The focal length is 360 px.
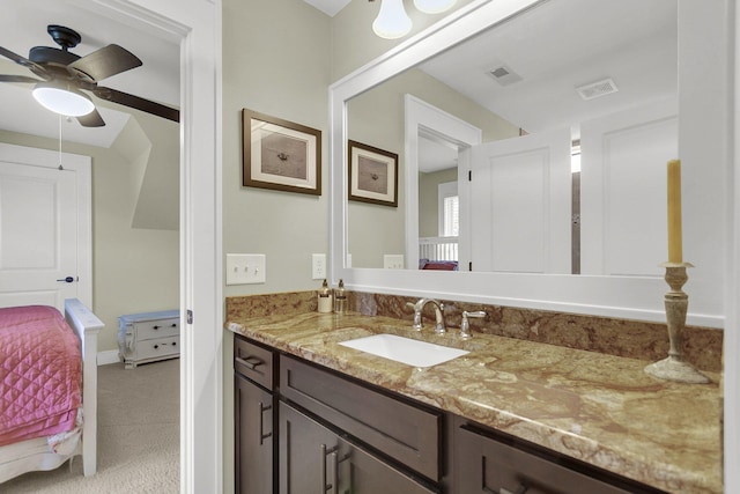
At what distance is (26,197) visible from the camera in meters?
3.58

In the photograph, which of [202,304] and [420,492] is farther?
[202,304]

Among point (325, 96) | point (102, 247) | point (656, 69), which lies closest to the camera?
point (656, 69)

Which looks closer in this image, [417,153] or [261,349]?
[261,349]

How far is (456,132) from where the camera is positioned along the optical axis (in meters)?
1.38

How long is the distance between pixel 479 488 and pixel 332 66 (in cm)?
187

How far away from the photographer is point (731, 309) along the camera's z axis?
15.4 inches

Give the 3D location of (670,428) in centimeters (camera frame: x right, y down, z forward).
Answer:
(46, 28, 56)

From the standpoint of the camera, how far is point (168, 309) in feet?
14.3

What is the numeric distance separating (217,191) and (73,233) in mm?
3398

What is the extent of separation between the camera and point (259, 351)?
1.32m

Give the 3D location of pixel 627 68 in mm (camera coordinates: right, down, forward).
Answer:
(692, -479, 967)

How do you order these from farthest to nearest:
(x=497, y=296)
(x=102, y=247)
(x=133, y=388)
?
(x=102, y=247) > (x=133, y=388) > (x=497, y=296)

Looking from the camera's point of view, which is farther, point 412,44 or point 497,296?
point 412,44

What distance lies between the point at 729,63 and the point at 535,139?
2.22 ft

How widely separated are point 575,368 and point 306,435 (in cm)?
77

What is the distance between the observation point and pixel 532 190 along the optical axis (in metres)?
1.15

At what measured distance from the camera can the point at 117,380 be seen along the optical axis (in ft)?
11.2

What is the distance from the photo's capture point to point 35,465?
6.16ft

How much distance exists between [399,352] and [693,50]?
1154 mm

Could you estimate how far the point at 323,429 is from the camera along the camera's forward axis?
3.35 ft

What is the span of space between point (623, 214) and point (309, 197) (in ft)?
4.20

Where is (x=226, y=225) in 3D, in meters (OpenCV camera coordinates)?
(-0.60, -0.09, 1.49)
